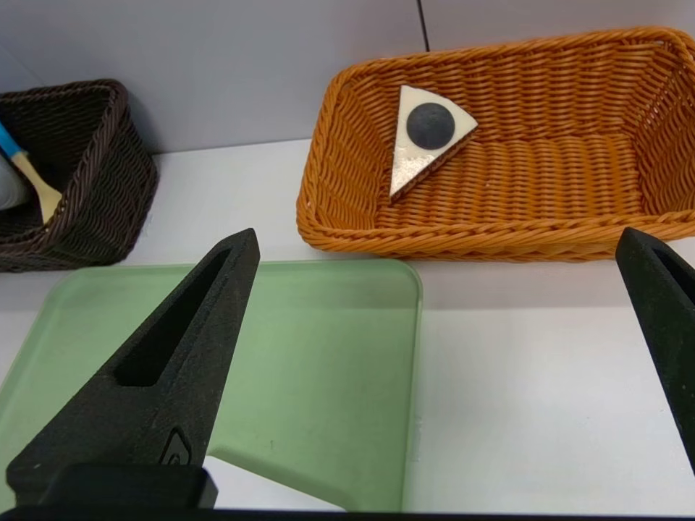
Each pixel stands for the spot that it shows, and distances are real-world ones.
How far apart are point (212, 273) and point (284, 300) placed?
326mm

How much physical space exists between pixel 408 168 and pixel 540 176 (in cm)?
11.8

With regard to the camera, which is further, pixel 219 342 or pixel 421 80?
pixel 421 80

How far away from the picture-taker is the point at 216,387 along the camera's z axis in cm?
9.4

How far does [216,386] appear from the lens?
9.4 cm

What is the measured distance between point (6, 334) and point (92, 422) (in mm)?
539

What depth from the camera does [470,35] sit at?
39.0 cm

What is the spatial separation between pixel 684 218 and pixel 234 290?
0.915 feet

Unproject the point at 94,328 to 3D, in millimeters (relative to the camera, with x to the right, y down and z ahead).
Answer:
(-241, 66, 474)

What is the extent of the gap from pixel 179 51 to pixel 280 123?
0.377 feet

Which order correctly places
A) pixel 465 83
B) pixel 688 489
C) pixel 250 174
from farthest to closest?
pixel 250 174, pixel 465 83, pixel 688 489

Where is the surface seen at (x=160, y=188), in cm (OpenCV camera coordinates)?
(-21.3, -8.3, 56.3)

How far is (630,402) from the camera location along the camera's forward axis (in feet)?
0.974

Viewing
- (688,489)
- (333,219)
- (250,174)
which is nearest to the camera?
(688,489)

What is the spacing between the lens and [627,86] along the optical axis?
37.0 cm

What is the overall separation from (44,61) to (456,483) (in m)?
0.541

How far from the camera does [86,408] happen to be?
0.072 meters

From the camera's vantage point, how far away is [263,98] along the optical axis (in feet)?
1.610

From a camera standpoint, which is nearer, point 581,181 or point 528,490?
point 528,490

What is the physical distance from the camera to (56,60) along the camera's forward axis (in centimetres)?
49.2

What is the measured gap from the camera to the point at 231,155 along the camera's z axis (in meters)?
0.555

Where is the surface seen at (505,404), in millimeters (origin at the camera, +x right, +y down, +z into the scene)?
(112, 102, 323)
